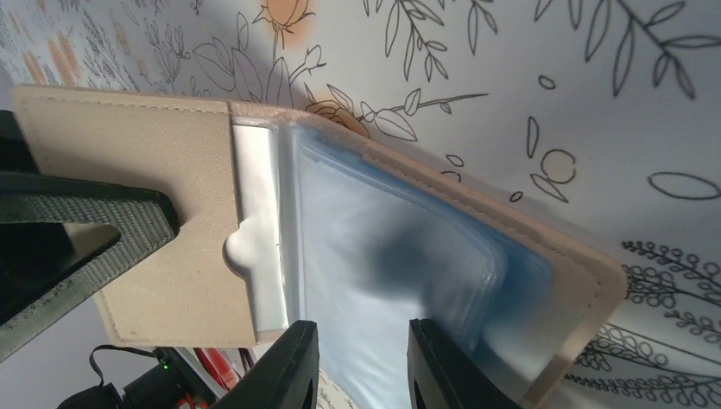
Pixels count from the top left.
what depth is the open card holder near (187, 161) at
Use metres. No need to be exact.
0.11

Check whether the surface at (224, 75) lies at a greater depth than the surface at (111, 391). Return a boolean.
False

Looking at this photo, is the surface at (121, 190) or the surface at (337, 22) farther from where the picture was taken?
surface at (121, 190)

Camera-to-surface at (432, 286) range in metres? No need to be exact.
0.09

Is the surface at (250, 22) nearer to the point the photo was taken from than the surface at (492, 24)? Return a boolean.
False

distance from the open card holder near (187, 161) to the surface at (492, 24) in metres? No need to be exact.
0.09

Taking depth into account, what's the distance between the surface at (337, 22) and the surface at (224, 75) in metres? No need to be exact.
0.06

